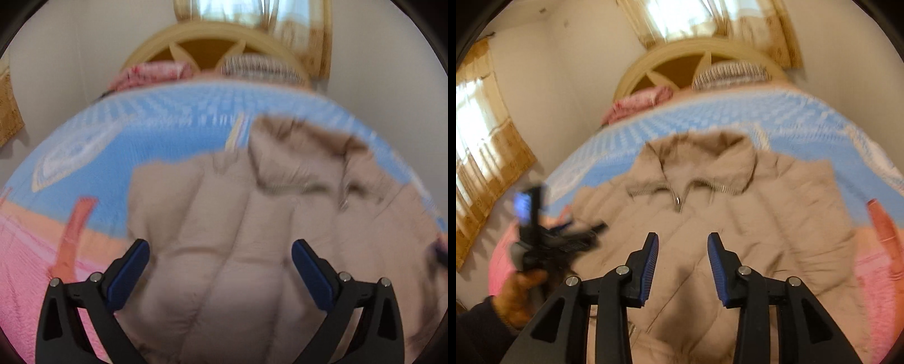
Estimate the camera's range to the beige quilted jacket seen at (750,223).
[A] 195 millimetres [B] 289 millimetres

[A]

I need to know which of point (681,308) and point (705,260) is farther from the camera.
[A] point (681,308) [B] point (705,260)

[B]

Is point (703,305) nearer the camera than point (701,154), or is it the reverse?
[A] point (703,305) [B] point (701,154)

[A]

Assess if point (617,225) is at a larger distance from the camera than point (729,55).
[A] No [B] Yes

[A]

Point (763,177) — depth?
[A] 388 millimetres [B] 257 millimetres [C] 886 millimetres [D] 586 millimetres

[B]

